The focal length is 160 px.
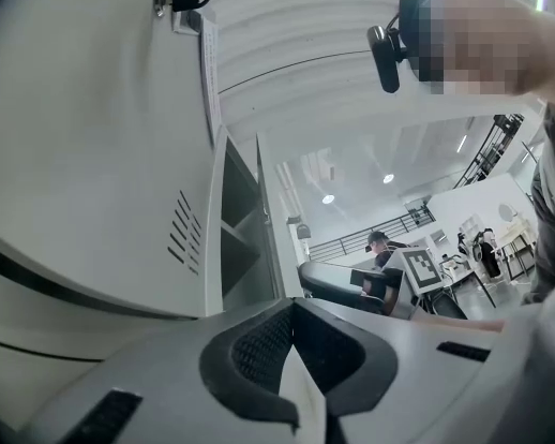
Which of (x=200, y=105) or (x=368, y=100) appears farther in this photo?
(x=368, y=100)

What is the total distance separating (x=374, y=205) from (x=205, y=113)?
5992mm

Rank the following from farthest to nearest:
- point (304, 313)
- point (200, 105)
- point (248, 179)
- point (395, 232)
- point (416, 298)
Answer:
point (395, 232), point (248, 179), point (200, 105), point (416, 298), point (304, 313)

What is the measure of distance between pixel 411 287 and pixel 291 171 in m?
4.79

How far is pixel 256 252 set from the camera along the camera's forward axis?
510mm

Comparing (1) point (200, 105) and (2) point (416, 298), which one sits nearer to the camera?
(2) point (416, 298)

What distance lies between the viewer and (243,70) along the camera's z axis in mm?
974

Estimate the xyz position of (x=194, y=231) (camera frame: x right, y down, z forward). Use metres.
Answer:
(-0.085, 0.010, 0.157)

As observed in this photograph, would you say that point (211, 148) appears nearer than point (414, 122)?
Yes

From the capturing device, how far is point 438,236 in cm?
448.0

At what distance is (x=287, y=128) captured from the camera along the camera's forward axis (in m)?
1.41

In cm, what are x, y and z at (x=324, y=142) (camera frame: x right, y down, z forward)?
(41.1, -71.6, 131.5)

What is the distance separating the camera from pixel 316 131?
1.33 metres

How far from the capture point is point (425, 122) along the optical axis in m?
1.12

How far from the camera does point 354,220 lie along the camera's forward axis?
5.66 m

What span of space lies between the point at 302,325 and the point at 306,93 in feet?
5.43

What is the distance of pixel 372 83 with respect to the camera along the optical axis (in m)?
1.10

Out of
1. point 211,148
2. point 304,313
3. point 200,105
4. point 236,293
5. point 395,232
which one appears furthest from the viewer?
point 395,232

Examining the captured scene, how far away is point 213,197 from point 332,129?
4.807 feet

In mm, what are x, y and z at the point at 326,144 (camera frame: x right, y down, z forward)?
(428, -693, 1310)

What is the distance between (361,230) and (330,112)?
5.41 meters

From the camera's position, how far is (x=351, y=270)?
0.19 m

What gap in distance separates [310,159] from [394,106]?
3237mm
